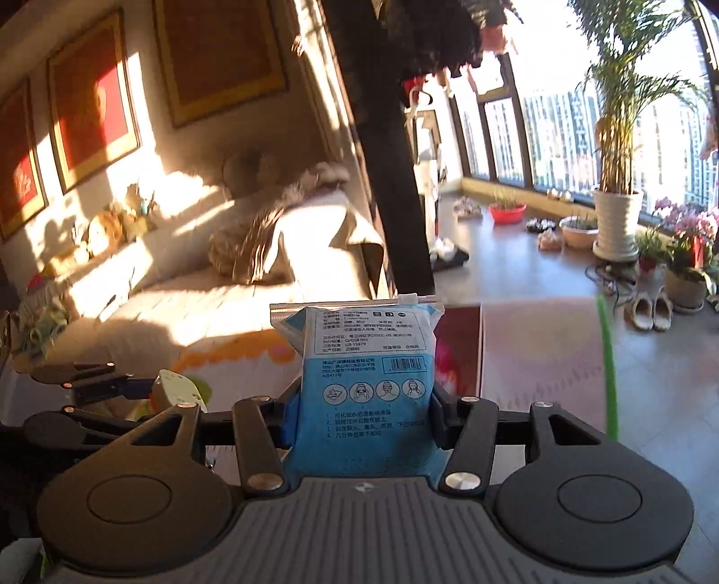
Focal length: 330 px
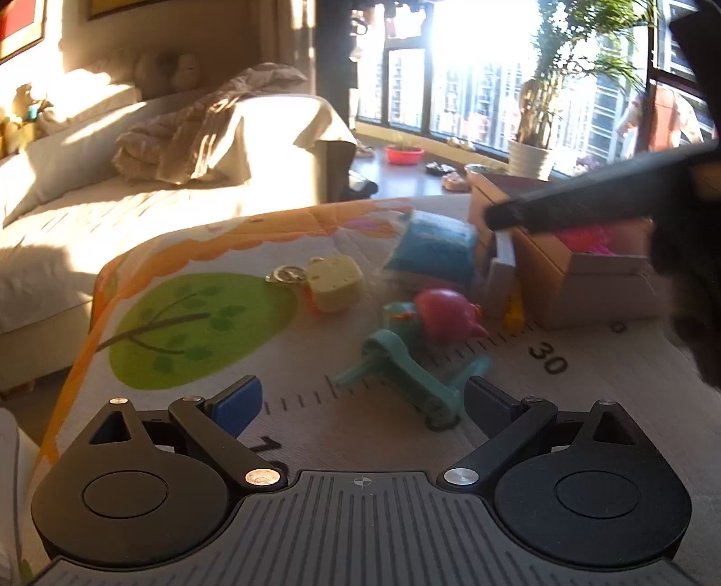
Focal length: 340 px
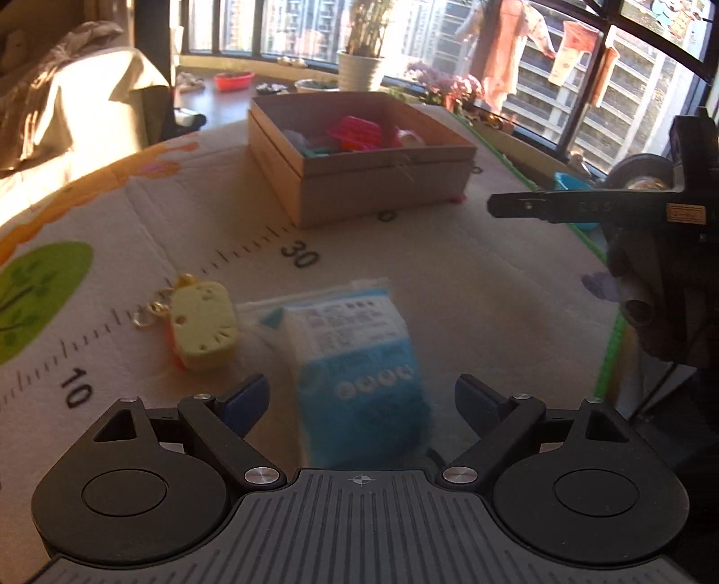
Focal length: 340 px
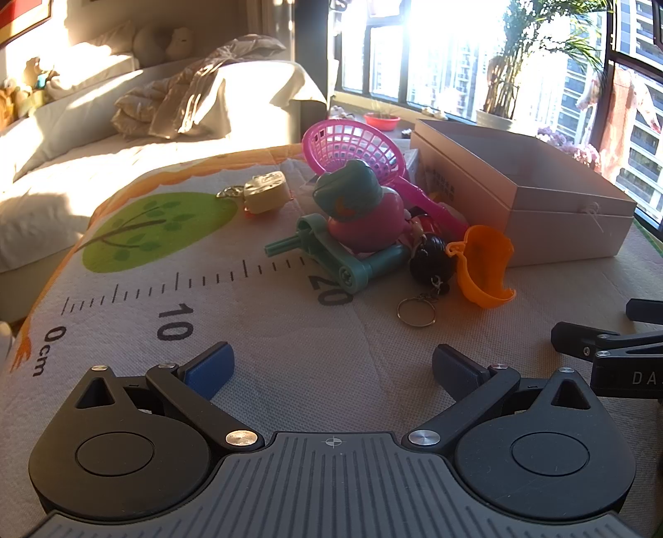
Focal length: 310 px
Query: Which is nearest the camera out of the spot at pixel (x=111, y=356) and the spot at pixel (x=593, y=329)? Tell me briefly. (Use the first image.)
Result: The spot at pixel (x=593, y=329).
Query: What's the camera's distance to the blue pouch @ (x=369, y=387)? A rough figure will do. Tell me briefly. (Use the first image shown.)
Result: 11cm.
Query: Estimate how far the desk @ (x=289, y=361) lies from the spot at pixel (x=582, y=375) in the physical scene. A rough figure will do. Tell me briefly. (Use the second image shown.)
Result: roughly 21cm
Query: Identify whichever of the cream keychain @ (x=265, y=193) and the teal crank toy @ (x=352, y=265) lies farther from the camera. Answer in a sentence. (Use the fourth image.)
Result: The cream keychain is deeper.
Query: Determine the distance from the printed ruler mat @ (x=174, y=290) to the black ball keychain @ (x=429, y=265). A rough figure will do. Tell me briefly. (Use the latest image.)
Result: Just about 17cm.
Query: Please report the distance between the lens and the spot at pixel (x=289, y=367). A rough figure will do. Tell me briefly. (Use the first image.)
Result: Estimated at 50cm.
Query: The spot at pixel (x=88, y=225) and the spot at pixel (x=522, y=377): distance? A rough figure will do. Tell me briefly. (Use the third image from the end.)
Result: 95cm
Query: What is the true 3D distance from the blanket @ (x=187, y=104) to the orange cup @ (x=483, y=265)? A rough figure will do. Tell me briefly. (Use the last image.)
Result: Approximately 86cm.
